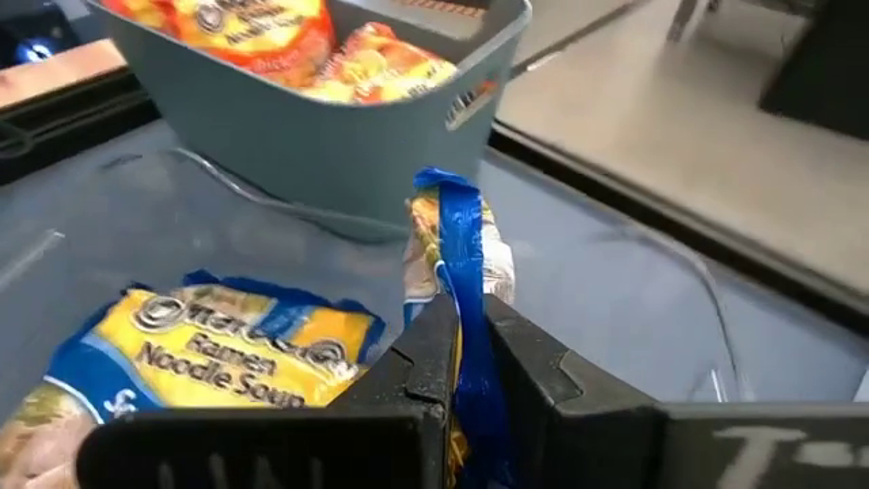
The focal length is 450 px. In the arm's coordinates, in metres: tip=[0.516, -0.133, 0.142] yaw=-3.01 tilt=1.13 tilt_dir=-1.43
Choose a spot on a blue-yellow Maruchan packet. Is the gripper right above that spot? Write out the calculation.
Blue-yellow Maruchan packet: pixel (459, 272)
Spot straight below the gripper: (461, 484)
Gap right in the picture ≈ -0.004 m
Gap up in the picture ≈ 0.010 m
Picture right, in the arm's axes = (cos(yaw), sin(yaw)) = (cos(-3.01), sin(-3.01)) = (-0.991, -0.131)
Picture up, in the arm's axes = (-sin(yaw), cos(yaw)) = (0.131, -0.991)
Move = gap right × picture right + gap up × picture up = -0.004 × (-0.991, -0.131) + 0.010 × (0.131, -0.991) = (0.005, -0.009) m
New position = tip + move = (0.516, -0.133) + (0.005, -0.009) = (0.521, -0.142) m
Length of the move = √(0.005² + (-0.009)²) = 0.010 m
Lined up (within 0.02 m)? 0.010 < 0.02, so yes
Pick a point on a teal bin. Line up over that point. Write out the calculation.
Teal bin: pixel (406, 122)
Spot straight below the gripper: (461, 484)
Gap right in the picture ≈ -0.024 m
Gap up in the picture ≈ 0.131 m
Picture right, in the arm's axes = (cos(yaw), sin(yaw)) = (cos(-3.01), sin(-3.01)) = (-0.991, -0.131)
Picture up, in the arm's axes = (-sin(yaw), cos(yaw)) = (0.131, -0.991)
Move = gap right × picture right + gap up × picture up = -0.024 × (-0.991, -0.131) + 0.131 × (0.131, -0.991) = (0.041, -0.127) m
New position = tip + move = (0.516, -0.133) + (0.041, -0.127) = (0.557, -0.260) m
Length of the move = √(0.041² + (-0.127)²) = 0.133 m
Already lined up (within 0.02 m)? 0.133 ≥ 0.02, so no
